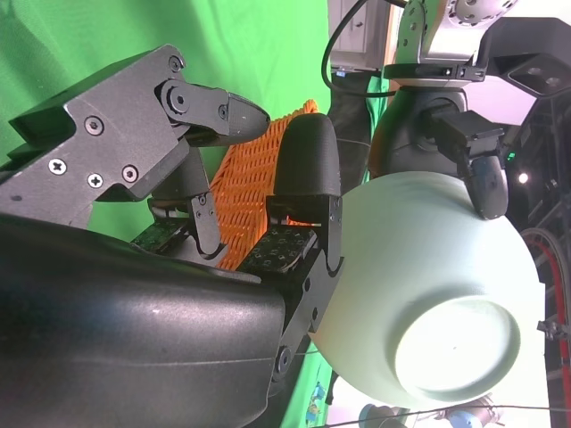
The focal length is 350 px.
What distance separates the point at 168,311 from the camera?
0.070 m

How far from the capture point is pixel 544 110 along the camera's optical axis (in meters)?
4.278

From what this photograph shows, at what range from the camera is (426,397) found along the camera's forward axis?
0.746 feet

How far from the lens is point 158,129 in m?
0.103

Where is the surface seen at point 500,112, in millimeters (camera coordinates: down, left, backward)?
(-705, -1476, -2411)

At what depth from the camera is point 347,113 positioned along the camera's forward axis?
117.1cm

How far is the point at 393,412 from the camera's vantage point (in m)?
1.324

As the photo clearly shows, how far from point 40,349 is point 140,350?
1.6 cm

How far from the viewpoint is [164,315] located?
0.069 meters

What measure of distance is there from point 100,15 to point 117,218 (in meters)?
0.126

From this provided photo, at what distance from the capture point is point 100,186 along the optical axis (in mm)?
89

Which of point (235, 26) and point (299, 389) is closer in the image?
point (235, 26)

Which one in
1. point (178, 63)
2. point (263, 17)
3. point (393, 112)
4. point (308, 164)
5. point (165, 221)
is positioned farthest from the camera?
point (263, 17)

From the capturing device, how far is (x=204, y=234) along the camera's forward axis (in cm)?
18.9

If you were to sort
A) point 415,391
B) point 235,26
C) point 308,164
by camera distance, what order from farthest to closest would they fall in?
point 235,26, point 415,391, point 308,164

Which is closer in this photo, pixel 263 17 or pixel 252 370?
pixel 252 370

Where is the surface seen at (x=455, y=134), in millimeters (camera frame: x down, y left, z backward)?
(-53, -111, -232)

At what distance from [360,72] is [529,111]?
179.0 centimetres

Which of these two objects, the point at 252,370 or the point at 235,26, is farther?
the point at 235,26

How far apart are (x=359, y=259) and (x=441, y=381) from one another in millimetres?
98

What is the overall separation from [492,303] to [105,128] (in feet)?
0.726

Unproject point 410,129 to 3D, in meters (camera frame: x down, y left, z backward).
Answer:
(-0.066, -0.096, -0.273)

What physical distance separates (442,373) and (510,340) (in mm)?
48
